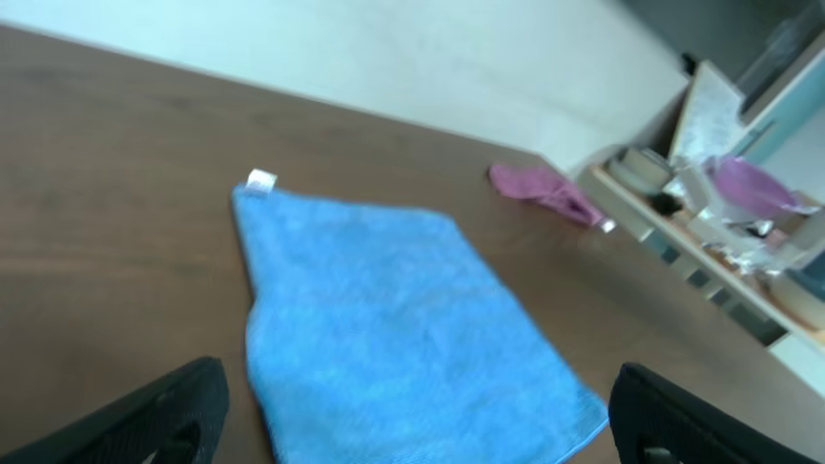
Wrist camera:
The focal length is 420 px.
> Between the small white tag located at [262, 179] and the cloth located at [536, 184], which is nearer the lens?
The small white tag
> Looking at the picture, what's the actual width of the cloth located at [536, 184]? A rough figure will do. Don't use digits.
Seven centimetres
